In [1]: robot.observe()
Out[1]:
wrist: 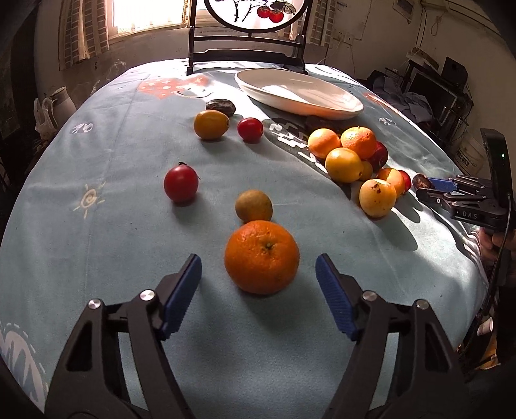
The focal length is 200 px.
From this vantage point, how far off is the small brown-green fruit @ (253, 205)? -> 14.3 centimeters
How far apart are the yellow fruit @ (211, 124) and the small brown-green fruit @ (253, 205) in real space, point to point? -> 12.3 centimeters
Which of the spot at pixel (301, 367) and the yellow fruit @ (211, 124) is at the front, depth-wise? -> the spot at pixel (301, 367)
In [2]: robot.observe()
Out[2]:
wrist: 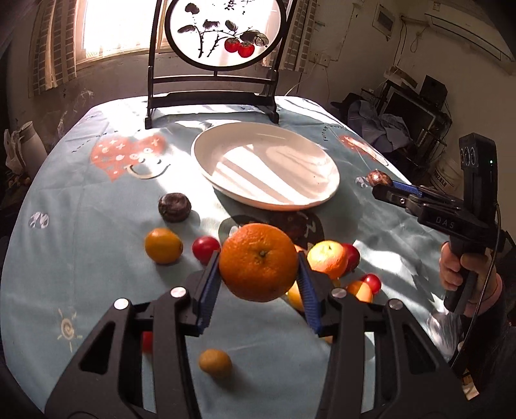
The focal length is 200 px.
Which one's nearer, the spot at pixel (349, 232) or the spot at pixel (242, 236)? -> the spot at pixel (242, 236)
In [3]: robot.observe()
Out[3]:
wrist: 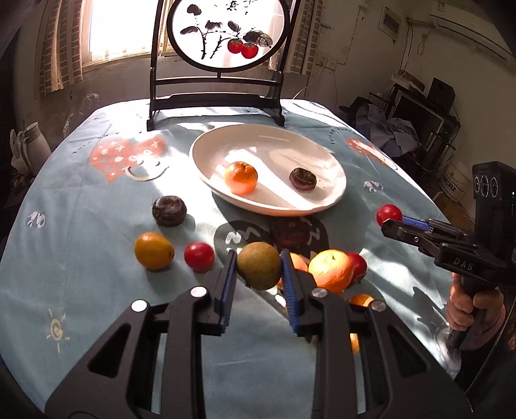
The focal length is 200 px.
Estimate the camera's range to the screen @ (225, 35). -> 35.1 centimeters
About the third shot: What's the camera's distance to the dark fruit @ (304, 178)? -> 29.1 centimeters
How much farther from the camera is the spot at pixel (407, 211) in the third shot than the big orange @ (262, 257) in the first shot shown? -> 21.7 centimeters
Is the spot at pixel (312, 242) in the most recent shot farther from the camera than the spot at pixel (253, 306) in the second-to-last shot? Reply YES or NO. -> YES
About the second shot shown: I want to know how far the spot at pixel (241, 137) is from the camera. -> 39.5 centimeters
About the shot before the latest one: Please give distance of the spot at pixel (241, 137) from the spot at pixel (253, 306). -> 32.3 centimeters
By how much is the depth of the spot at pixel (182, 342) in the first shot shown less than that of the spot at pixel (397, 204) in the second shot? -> 8.2 centimeters
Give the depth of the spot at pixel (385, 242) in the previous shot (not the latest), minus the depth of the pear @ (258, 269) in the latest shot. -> 17.1 centimeters
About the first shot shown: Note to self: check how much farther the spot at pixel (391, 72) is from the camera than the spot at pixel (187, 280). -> 95.3 centimeters
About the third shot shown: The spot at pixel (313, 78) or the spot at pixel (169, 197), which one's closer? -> the spot at pixel (169, 197)
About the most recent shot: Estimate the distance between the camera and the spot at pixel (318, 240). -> 24.8 centimeters
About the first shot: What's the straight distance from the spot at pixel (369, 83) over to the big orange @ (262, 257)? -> 146.0 centimeters
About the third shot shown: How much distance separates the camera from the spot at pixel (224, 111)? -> 52.9 centimeters
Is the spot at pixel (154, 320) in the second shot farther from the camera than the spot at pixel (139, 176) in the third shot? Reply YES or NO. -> NO
